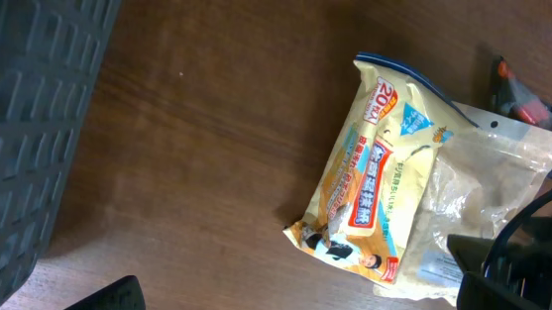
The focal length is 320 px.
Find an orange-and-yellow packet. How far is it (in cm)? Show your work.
Position in the image: (352, 231)
Edges: (341, 267), (420, 76)
Apparent span = sqrt((420 - 341)**2 + (267 - 76)**2) = 207 px
Real span ~ 19.2 cm
Depth = focal length * real span / apparent span = 320 * 19.2 / 207 = 29.7 cm
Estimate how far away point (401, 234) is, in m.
0.346
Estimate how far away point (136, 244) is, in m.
0.321
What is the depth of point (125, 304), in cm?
8.6
